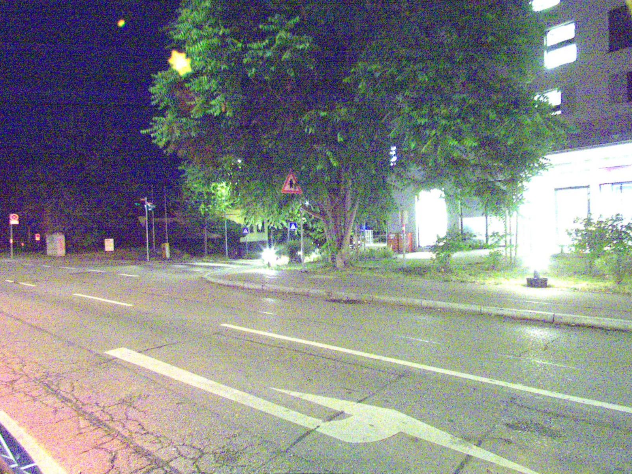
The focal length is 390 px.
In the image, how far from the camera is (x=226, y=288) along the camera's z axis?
1073cm

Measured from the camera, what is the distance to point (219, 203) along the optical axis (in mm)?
31629

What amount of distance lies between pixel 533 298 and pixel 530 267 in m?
5.16

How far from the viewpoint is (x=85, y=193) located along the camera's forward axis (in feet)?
105

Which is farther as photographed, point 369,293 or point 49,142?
point 49,142

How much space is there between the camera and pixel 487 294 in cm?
787

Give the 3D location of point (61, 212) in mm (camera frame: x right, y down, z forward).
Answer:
(-18619, -1750, 28431)

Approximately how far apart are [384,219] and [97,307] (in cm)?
1100

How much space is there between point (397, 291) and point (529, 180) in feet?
19.6

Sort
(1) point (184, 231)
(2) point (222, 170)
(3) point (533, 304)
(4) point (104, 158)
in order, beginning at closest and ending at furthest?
(3) point (533, 304)
(2) point (222, 170)
(4) point (104, 158)
(1) point (184, 231)

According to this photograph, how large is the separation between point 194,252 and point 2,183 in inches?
749

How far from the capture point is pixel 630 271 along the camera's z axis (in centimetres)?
836

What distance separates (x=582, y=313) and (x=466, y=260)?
9.29 meters

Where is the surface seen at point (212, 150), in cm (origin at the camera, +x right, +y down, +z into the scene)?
(-308, -251, 1167)

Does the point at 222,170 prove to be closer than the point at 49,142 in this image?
Yes

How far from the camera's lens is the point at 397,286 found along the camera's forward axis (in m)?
9.43

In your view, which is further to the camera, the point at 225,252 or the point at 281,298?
the point at 225,252

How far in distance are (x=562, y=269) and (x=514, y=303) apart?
17.7 ft

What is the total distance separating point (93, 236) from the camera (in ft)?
98.5

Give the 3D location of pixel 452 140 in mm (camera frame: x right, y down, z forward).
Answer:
(2761, -1919, 8058)

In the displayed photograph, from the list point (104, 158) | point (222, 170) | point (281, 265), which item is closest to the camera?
point (222, 170)

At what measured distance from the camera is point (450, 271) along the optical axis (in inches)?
447

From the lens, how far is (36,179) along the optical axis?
2728cm
